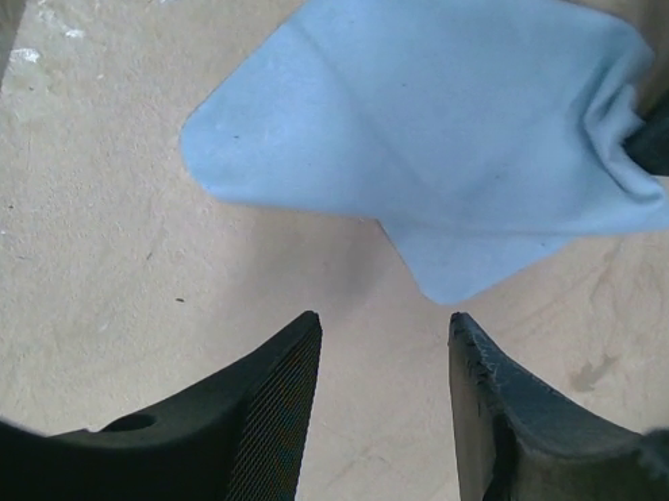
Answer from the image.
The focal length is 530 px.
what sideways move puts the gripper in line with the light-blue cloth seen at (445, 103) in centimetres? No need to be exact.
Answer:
2cm right.
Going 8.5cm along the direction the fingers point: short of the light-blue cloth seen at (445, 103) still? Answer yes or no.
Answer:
No.
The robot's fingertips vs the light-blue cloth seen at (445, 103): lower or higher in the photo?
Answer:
Lower.
